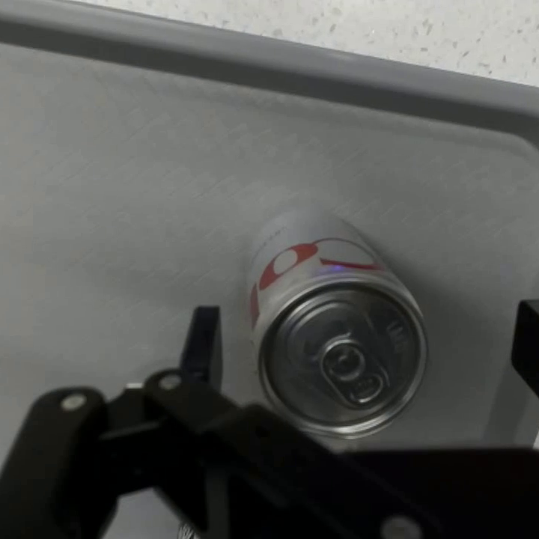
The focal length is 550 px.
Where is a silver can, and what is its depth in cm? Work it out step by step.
Position in the image: (335, 311)
Edge pixels: (253, 336), (418, 308)
Size in pixels = sqrt((418 - 253)**2 + (336 - 308)**2) = 167 px
Real size ~ 5.1 cm
Distance from the camera = focal length * real size / size in pixels = 550 * 5.1 / 167 = 16.8 cm
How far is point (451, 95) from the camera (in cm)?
23.4
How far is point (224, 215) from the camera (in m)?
0.26
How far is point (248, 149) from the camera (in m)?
0.25
